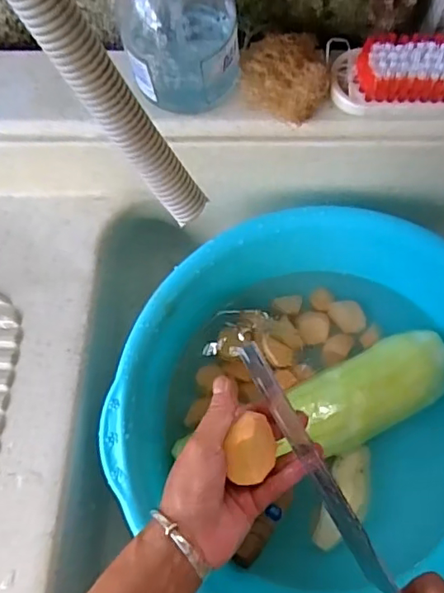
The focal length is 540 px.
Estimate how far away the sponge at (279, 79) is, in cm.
43.0
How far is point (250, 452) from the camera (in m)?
0.374
